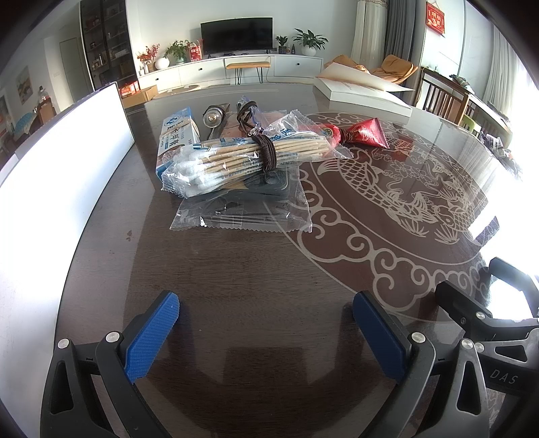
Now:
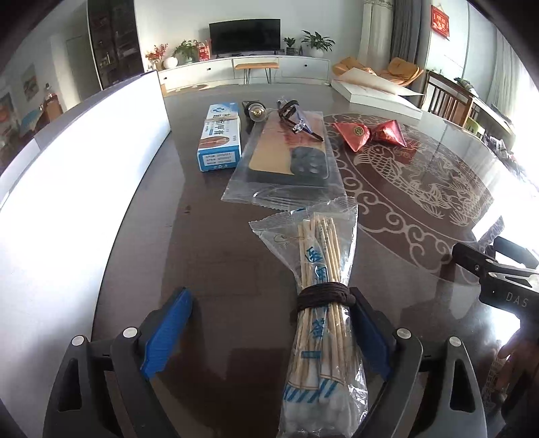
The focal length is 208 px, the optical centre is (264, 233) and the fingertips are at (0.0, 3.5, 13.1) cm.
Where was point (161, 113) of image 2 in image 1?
[122, 125]
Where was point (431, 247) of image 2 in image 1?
[404, 277]
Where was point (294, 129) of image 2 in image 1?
[249, 135]
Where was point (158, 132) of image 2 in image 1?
[120, 144]
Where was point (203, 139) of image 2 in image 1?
[159, 154]
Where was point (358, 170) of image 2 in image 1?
[321, 181]
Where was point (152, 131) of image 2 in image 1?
[112, 143]
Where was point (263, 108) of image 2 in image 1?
[220, 113]
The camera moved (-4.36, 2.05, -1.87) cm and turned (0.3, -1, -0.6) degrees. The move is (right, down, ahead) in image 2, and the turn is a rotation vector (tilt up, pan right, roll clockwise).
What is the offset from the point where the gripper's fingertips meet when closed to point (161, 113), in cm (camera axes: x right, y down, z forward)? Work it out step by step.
Match in image 1: (122, 125)
Lens distortion: too large to triangulate
Estimated depth ≈ 22.1 cm
Right of the camera ≈ -14.0 cm
Down from the camera ≈ -16.2 cm
Offset = (right, down, depth) − fingertips = (-14.0, -16.2, 22.1) − (0.0, 3.5, 13.1) = (-14.0, -19.7, 9.0) cm
Between the fingers? no
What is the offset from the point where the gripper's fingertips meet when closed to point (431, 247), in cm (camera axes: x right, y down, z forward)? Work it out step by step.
Match in image 1: (404, 277)
Lens distortion: too large to triangulate
Estimated depth ≈ 13.8 cm
Right of the camera ≈ 14.5 cm
Down from the camera ≈ 1.2 cm
Offset = (right, down, depth) − fingertips = (14.5, 1.2, 13.8) − (0.0, 3.5, 13.1) = (14.5, -2.3, 0.7) cm
Between the fingers? no
